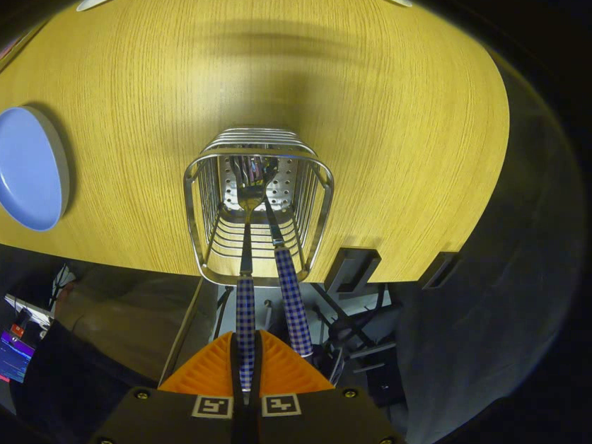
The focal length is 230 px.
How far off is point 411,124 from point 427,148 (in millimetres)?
37

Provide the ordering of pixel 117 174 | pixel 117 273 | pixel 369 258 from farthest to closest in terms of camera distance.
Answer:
1. pixel 117 273
2. pixel 369 258
3. pixel 117 174

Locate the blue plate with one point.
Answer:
[27,167]

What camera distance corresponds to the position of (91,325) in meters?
0.228

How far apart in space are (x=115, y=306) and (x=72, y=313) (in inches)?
3.92

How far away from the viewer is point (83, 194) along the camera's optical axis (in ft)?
0.628

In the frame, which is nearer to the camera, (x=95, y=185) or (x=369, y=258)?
(x=95, y=185)

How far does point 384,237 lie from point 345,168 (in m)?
0.119

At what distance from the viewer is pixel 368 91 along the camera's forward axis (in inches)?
6.74

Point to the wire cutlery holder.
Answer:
(259, 215)

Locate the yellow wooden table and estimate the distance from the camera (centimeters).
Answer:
[391,121], 19.0 centimeters

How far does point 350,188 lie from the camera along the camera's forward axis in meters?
0.233

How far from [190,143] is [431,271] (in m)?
0.388

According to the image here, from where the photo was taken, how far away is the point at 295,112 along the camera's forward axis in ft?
0.593

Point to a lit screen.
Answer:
[13, 358]

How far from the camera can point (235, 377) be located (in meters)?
0.074

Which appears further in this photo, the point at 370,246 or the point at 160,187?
the point at 370,246

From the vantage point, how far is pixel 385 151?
8.26 inches

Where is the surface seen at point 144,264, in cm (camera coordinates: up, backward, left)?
(-6.7, -27.6, 21.5)

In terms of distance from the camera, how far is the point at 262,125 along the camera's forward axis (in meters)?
0.186

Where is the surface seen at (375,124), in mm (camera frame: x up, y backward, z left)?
(104, -192, -79)
